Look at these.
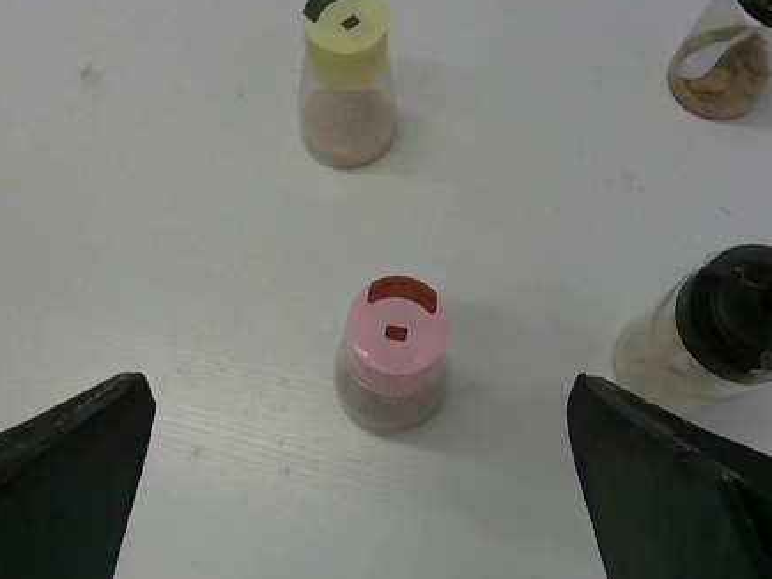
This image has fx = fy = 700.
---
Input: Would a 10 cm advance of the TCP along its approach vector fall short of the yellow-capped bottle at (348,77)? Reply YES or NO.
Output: YES
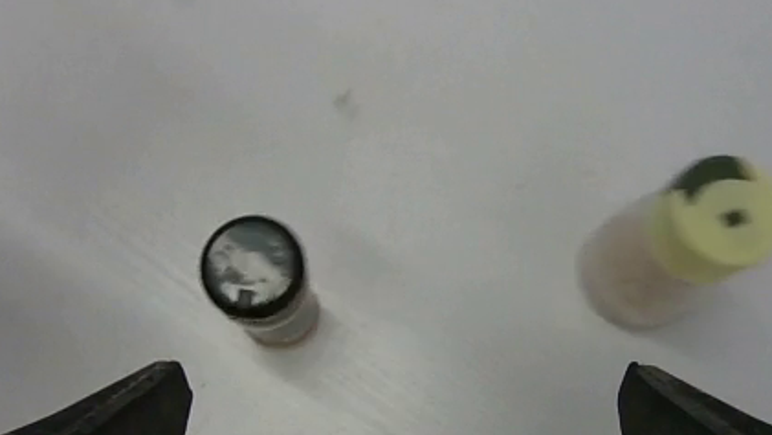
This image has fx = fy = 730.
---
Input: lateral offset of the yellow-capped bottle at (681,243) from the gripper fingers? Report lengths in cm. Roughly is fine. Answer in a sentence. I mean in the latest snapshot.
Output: To line the gripper up with the yellow-capped bottle at (681,243), it needs to move 11 cm right.
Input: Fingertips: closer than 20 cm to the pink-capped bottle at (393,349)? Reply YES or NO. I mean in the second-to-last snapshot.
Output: YES
